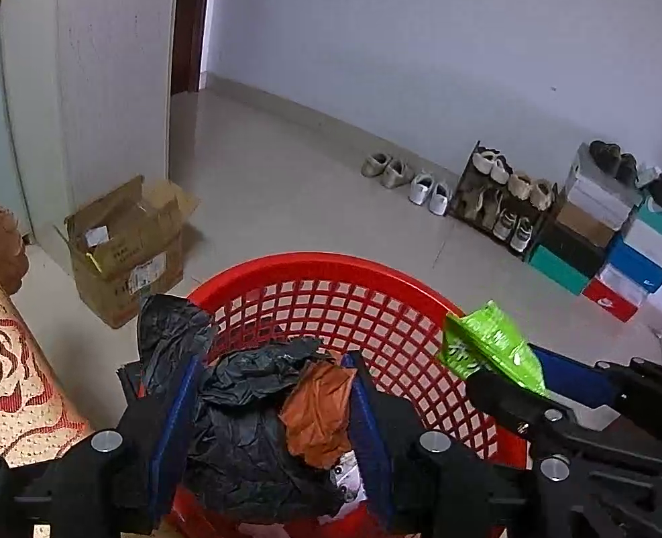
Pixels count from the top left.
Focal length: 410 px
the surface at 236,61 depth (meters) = 2.00
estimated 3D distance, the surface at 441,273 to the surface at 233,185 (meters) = 0.81
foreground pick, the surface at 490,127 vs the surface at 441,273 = surface at 441,273
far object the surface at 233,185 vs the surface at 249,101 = surface at 249,101
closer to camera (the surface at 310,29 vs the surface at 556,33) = surface at 556,33
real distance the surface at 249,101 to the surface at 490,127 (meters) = 1.25
